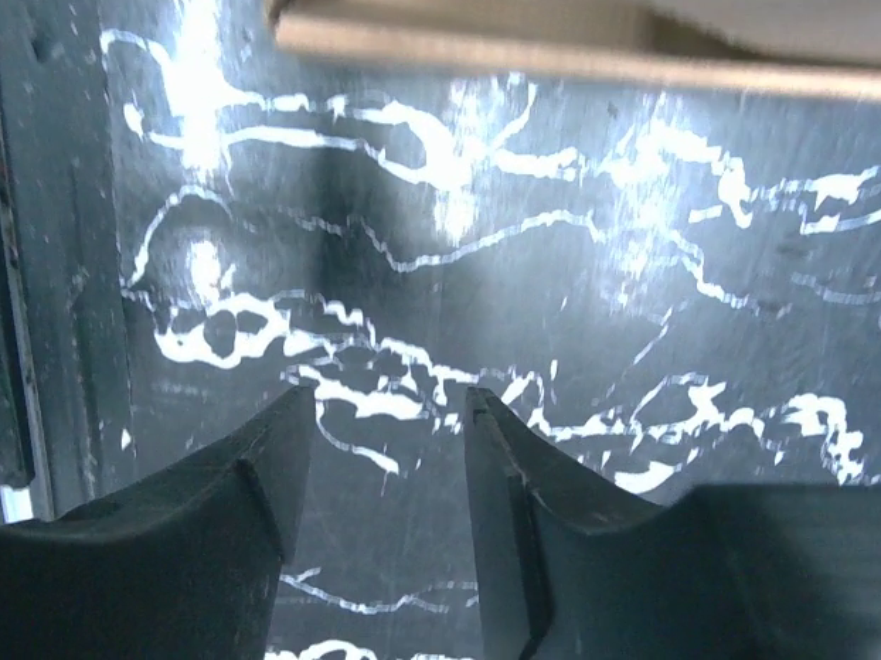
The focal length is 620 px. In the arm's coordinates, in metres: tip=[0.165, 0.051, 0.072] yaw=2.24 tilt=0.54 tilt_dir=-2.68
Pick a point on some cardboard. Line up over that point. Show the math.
Cardboard: at (577, 29)
Spot straight below the gripper: (368, 314)
Error right in the picture: about 0.064 m
Error up in the picture: about 0.089 m
Picture right, in the arm's axes = (cos(yaw), sin(yaw)) = (cos(2.24), sin(2.24)) = (-0.620, 0.784)
Picture up, in the arm's axes = (-sin(yaw), cos(yaw)) = (-0.784, -0.620)
Move = error right * picture right + error up * picture up = 0.064 * (-0.620, 0.784) + 0.089 * (-0.784, -0.620) = (-0.109, -0.005) m
Target = tip + move = (0.165, 0.051) + (-0.109, -0.005) = (0.056, 0.046) m
Length of the move = sqrt((-0.109)^2 + (-0.005)^2) = 0.109 m
Lined up before moving (within 0.02 m)? 0.109 >= 0.02, so no
